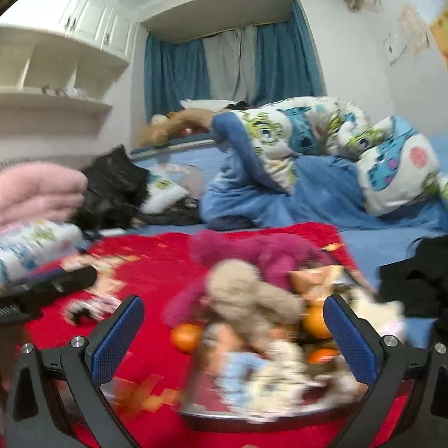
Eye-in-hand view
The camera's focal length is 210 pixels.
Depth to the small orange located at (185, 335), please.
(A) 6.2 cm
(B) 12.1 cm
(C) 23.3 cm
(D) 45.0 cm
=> C
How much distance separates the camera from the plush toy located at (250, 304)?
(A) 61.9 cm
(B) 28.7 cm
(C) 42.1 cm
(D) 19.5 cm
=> D
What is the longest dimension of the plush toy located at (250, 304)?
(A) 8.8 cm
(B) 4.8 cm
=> A
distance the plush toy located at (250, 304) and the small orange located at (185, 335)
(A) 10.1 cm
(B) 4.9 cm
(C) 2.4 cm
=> A
